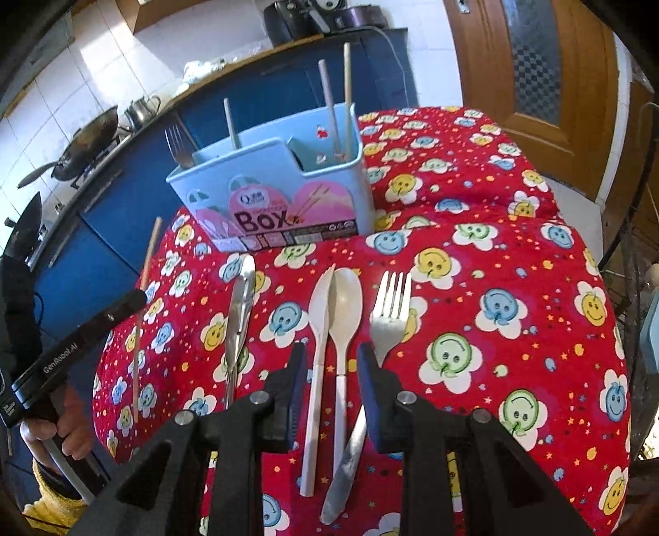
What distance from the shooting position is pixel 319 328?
0.18 metres

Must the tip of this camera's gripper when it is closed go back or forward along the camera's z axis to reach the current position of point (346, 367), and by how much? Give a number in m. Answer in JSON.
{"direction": "forward", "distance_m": 0.024}

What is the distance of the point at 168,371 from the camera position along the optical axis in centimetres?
20.5

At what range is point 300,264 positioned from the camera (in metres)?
0.22

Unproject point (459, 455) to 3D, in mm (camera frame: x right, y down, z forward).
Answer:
(43, 56, 62)

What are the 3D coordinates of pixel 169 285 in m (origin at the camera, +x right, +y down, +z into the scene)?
(-0.211, -0.001, 0.284)

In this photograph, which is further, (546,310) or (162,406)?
(162,406)

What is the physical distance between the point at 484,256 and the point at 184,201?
286 mm

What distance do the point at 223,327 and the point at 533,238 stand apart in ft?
0.94

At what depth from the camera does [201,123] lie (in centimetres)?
54.0

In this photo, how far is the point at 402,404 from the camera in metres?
0.07

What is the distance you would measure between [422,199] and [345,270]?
4.86 inches

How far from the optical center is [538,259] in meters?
0.15

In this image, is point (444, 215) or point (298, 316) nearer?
point (298, 316)

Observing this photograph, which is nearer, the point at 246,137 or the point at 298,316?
the point at 298,316

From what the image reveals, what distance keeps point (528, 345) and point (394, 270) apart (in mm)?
114

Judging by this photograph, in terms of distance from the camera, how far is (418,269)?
181mm

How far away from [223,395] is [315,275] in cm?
12.6

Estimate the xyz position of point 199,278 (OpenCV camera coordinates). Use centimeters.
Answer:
(-15.1, -0.8, 26.5)

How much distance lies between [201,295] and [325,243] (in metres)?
0.14

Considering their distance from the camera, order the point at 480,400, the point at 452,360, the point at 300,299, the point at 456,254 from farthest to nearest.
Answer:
1. the point at 300,299
2. the point at 456,254
3. the point at 452,360
4. the point at 480,400

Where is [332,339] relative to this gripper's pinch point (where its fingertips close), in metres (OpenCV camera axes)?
(0.000, 0.000, 0.043)

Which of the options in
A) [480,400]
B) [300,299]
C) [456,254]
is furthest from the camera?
[300,299]

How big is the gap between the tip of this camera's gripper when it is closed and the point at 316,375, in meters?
0.04

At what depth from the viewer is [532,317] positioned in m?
0.13

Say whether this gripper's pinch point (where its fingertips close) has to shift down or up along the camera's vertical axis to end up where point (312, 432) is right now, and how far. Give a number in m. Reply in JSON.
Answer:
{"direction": "down", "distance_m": 0.052}

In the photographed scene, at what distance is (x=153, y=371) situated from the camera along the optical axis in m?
0.21
